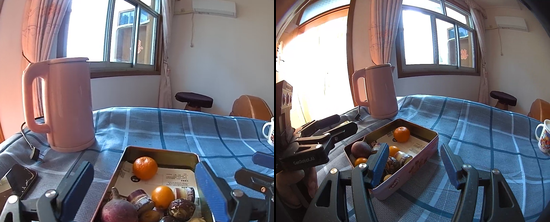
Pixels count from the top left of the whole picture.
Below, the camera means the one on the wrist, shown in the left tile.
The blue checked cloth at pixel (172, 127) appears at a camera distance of 461 mm.
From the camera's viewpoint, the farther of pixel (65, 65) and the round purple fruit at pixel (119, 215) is pixel (65, 65).
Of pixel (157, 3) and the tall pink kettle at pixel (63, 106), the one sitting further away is pixel (157, 3).
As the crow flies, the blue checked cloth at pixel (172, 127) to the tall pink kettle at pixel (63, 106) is 326 mm.
